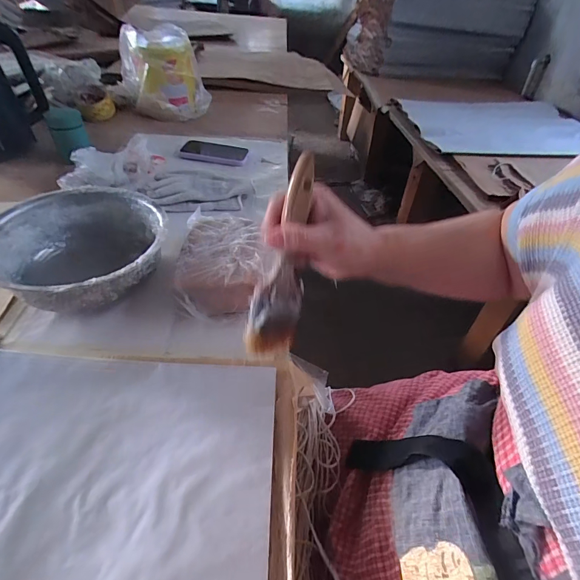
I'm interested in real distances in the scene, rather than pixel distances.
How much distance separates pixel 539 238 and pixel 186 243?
40.3cm

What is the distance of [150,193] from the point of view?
666 mm

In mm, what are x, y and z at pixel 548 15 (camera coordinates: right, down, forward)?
(1059, -1126, 1451)

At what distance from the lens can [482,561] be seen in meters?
0.232

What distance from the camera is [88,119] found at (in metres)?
0.936

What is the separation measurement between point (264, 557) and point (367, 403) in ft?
0.708

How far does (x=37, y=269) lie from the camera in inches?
19.49

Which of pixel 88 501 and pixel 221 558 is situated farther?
pixel 88 501

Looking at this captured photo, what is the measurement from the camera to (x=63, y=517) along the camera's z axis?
0.293 meters

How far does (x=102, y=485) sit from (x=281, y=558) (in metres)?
0.167

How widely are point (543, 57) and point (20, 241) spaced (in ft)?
6.650

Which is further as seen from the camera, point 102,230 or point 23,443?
point 102,230

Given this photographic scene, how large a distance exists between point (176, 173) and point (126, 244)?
0.664 ft

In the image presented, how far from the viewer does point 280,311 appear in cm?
30.5

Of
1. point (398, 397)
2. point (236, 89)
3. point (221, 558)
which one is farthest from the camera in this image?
point (236, 89)

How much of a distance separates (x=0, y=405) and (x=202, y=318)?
0.215 m

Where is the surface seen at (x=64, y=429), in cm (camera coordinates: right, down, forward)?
(-21.8, 13.5, 34.3)

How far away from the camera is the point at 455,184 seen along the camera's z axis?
1100 millimetres

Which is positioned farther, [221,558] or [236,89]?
[236,89]

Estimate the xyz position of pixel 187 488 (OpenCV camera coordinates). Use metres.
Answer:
(-0.090, 0.174, 0.310)

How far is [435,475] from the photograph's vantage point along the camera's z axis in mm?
287

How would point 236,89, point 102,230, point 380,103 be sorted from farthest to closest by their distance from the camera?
point 380,103, point 236,89, point 102,230

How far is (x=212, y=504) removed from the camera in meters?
0.302
